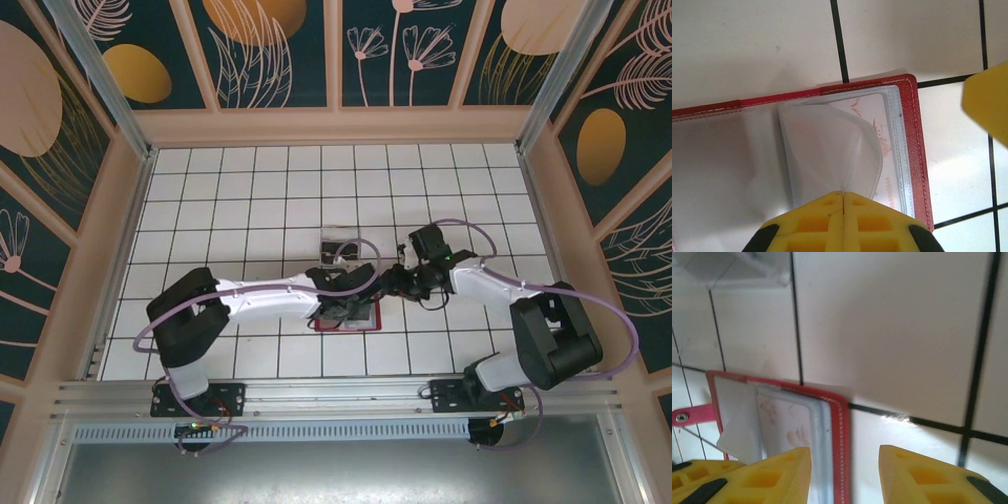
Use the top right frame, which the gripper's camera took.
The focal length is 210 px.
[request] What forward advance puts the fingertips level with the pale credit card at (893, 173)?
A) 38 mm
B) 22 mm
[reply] A)
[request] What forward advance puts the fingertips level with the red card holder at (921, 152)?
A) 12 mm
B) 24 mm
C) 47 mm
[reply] C)
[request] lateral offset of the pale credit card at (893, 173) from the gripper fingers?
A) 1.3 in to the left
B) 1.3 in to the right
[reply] B)
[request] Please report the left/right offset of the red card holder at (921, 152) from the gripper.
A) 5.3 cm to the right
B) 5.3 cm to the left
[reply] A)
